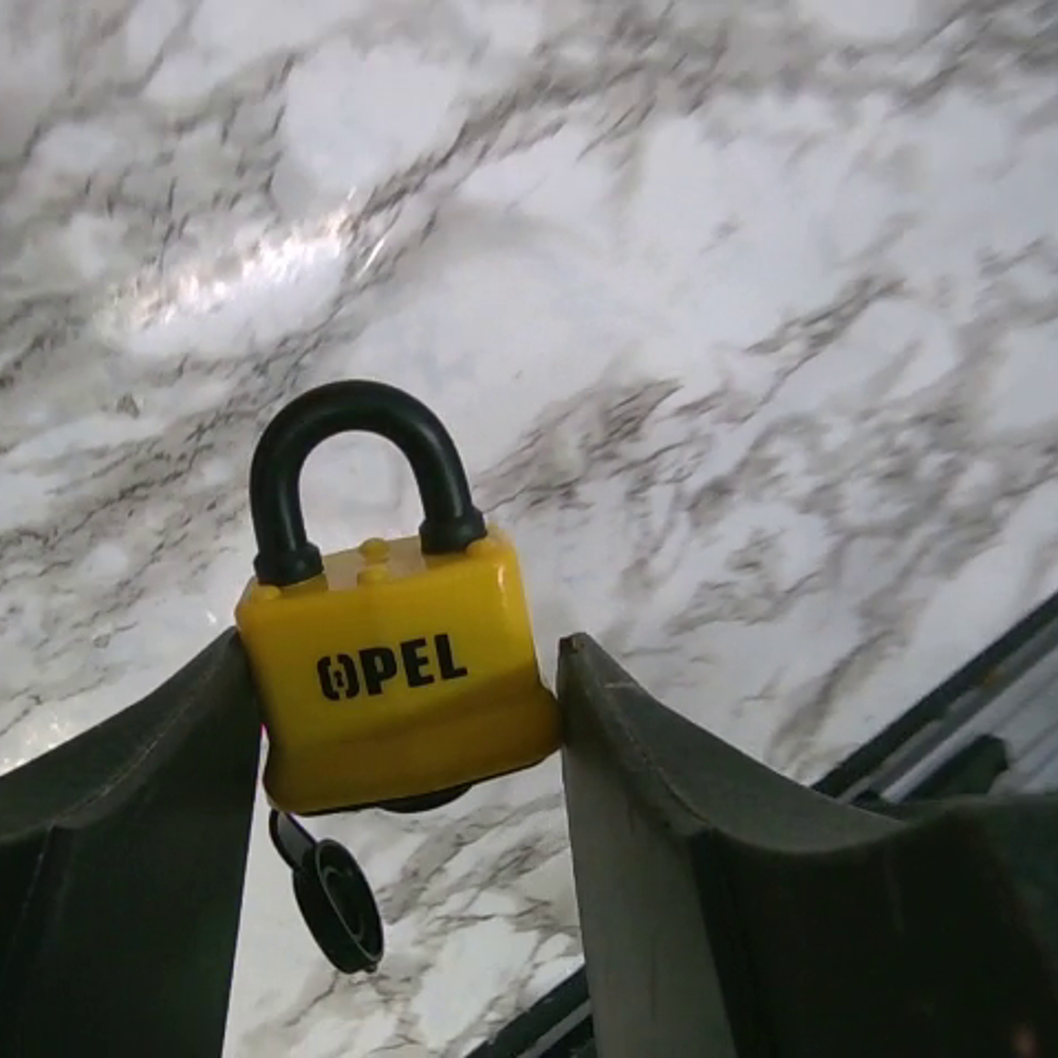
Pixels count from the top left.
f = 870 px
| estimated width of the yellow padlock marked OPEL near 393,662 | 1.7 inches |
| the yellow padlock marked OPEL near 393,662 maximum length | 2.5 inches |
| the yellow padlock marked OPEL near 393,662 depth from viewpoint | 5.0 inches |
